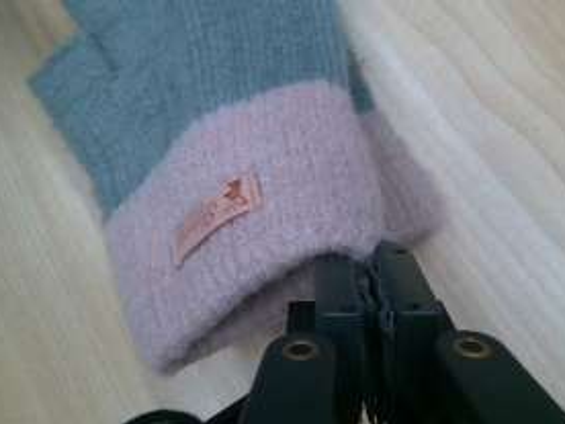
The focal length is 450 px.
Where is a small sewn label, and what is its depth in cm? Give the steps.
Position in the image: (234, 199)
Edges: (173, 245), (257, 183)
Apparent size = √((257 − 173)² + (245 − 183)²) = 104 px
Real size ≈ 3.0 cm
Distance from the camera = focal length × real size / apparent size = 450 × 3.0 / 104 = 13.0 cm
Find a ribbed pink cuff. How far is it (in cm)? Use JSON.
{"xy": [285, 136], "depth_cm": 13.9}
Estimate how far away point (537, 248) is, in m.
0.165
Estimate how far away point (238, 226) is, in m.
0.120
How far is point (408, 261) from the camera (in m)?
0.098
